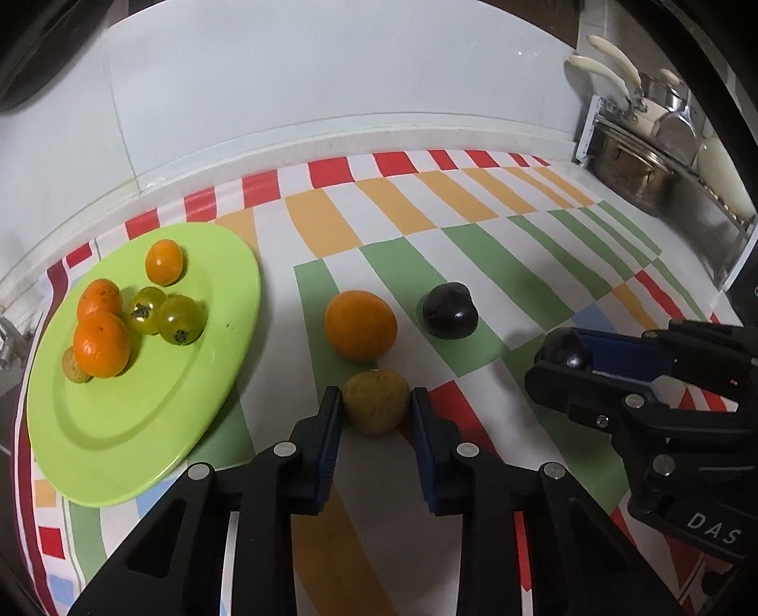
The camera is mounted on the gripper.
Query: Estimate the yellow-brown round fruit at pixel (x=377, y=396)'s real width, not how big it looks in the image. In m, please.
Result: about 0.026 meters
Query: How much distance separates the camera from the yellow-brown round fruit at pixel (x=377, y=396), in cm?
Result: about 10.8 centimeters
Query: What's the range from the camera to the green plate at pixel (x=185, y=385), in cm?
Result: about 11.7 centimeters
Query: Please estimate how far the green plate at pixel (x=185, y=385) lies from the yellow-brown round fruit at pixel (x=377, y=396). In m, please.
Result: about 0.094 meters
